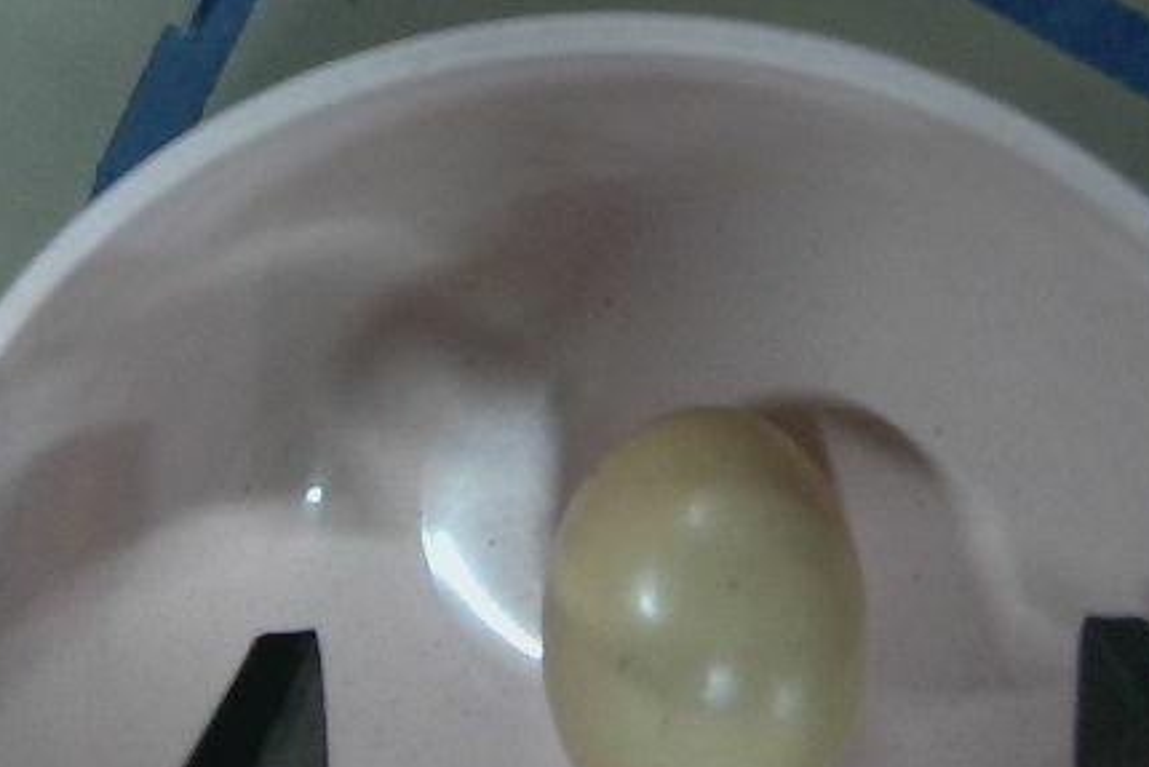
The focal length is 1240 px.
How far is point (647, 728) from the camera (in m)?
0.151
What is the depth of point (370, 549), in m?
0.176
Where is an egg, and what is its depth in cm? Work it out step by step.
Pixel: (704, 618)
Edges: (543, 629), (864, 629)
Apparent size = 864 - 543 = 321 px
True size ≈ 4.1 cm
Distance from the camera = focal length × true size / apparent size = 1240 × 4.1 / 321 = 15.8 cm
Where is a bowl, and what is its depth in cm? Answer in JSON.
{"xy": [311, 378], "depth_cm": 16.4}
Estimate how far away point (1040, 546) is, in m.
0.165
